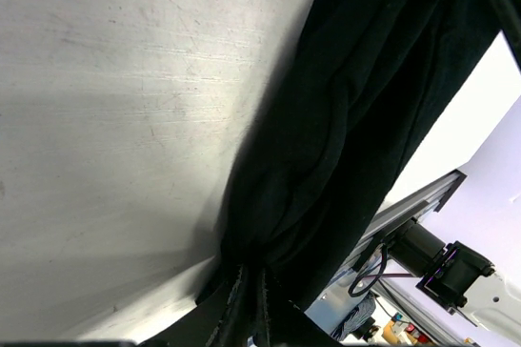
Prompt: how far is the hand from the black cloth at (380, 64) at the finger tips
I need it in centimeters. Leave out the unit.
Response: 8.7

